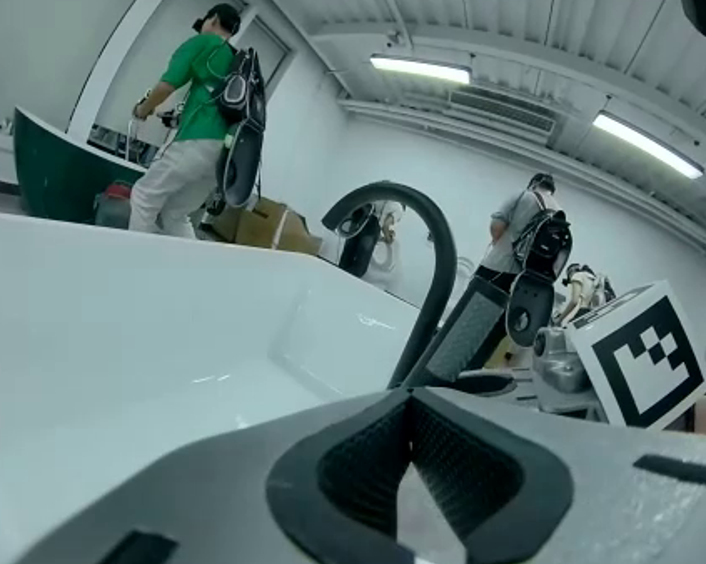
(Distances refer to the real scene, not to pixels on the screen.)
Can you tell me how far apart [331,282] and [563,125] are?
3.263 metres

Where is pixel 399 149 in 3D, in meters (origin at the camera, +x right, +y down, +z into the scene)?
(0.678, -2.093, 3.600)

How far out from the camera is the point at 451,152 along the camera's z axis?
3229 millimetres

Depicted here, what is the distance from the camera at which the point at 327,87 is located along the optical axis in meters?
3.378

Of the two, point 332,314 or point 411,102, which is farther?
point 411,102

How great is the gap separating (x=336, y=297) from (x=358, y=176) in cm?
333.0

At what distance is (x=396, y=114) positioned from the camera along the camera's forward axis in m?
3.198

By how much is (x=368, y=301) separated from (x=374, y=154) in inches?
136.13

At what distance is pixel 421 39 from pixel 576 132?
2.128 meters

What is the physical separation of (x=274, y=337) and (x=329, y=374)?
0.942 ft

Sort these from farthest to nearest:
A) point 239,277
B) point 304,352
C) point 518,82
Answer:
point 518,82, point 304,352, point 239,277

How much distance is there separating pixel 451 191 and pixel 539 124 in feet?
4.879

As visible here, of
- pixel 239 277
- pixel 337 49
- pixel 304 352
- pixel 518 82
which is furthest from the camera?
pixel 337 49

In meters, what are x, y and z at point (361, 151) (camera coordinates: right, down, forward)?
(0.081, -2.181, 3.906)

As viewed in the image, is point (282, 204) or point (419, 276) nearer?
point (282, 204)

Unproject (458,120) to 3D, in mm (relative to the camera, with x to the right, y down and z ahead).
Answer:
(1306, -2128, 2723)

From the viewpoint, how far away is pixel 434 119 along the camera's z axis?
2871mm

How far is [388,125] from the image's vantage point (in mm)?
3677

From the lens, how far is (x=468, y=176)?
10.289ft

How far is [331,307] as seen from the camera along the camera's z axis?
114.1 centimetres

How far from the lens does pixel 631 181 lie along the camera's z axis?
6.359 ft

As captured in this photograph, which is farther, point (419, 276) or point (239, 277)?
point (419, 276)

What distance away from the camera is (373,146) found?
380.5 cm
